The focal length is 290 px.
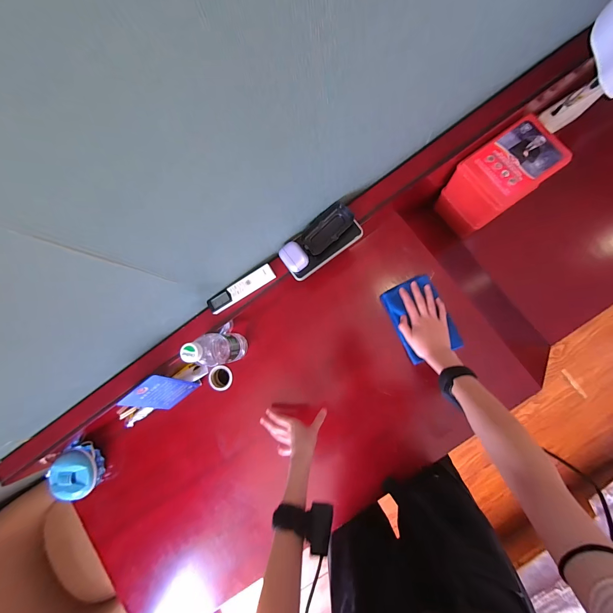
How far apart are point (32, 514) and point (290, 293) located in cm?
121.7

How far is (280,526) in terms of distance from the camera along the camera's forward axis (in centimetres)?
43.7

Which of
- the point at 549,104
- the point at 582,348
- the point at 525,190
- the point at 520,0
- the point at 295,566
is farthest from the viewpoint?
the point at 582,348

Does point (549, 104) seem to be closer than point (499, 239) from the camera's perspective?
Yes

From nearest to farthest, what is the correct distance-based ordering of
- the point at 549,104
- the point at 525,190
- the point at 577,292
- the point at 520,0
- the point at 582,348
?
the point at 520,0 < the point at 525,190 < the point at 549,104 < the point at 577,292 < the point at 582,348

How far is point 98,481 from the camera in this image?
27.39 inches

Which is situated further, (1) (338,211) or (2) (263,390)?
(2) (263,390)

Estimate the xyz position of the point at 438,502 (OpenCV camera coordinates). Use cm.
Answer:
(26.3, 39.1, 57.2)

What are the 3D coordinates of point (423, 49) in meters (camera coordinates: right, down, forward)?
(0.215, -0.472, 0.526)

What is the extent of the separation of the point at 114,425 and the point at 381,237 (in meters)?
0.813

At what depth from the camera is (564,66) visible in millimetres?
564

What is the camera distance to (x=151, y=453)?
2.316ft

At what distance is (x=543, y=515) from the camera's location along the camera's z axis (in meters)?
0.308

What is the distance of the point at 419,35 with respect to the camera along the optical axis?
0.515m

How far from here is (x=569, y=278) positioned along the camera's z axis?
110.0 centimetres

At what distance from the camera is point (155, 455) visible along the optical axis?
704 millimetres

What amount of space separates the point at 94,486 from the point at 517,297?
165.9 cm

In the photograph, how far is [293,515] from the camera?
450mm

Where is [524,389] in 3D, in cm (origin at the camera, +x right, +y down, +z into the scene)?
(46.0, 17.6, 60.2)

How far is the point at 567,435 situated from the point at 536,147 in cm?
123.1

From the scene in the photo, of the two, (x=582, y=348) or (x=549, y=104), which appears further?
(x=582, y=348)

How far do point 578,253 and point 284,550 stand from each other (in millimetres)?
1335

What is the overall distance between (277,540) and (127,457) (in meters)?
0.521
